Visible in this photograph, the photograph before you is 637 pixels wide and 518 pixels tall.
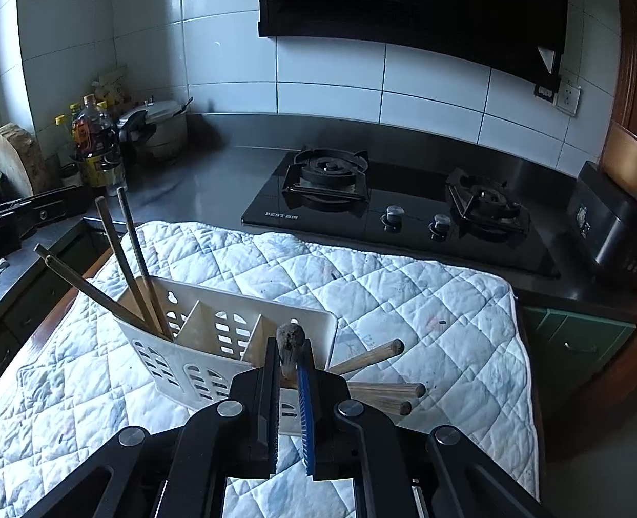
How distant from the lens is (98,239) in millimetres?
683

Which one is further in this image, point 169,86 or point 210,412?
point 169,86

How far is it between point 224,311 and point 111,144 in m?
0.741

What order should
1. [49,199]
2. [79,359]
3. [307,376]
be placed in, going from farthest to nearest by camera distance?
[79,359]
[49,199]
[307,376]

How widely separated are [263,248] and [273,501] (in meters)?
0.396

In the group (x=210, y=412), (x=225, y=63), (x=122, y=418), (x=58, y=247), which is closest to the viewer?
(x=210, y=412)

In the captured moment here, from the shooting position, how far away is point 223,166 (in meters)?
0.865

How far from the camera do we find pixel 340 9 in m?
0.656

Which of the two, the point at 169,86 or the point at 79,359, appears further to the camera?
the point at 169,86

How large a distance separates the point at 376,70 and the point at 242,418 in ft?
3.168

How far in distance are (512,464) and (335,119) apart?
37.10 inches

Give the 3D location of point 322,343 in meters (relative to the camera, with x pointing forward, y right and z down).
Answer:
(0.262, 0.004, 0.072)

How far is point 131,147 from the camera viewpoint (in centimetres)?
81.2

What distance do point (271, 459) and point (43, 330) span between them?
52.9cm

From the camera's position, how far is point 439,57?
73.6cm

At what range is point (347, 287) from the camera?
477 mm

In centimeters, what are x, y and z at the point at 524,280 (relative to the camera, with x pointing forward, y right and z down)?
(56.1, 43.4, 4.0)

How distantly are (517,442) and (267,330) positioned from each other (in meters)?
0.335

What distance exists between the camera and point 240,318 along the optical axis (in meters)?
0.279

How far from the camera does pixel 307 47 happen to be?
0.792m

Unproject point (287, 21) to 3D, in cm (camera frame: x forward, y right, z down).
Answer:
(69.7, -6.6, -66.3)

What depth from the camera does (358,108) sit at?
2.929 ft

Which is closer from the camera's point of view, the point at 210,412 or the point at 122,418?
the point at 210,412
